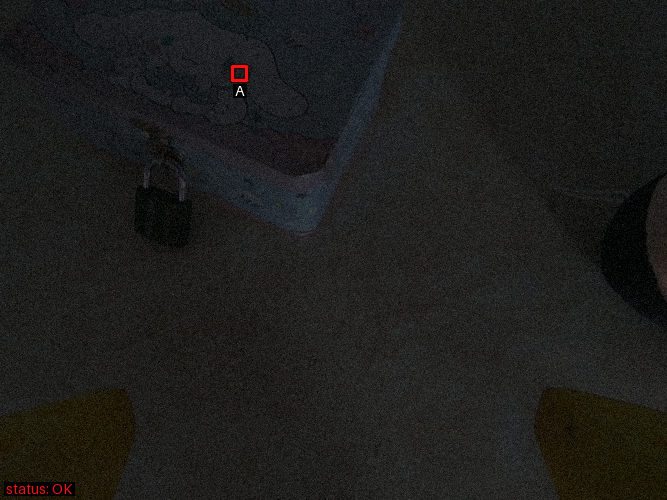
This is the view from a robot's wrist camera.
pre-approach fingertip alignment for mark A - left by 4.6 centimetres, up by 6.5 centimetres
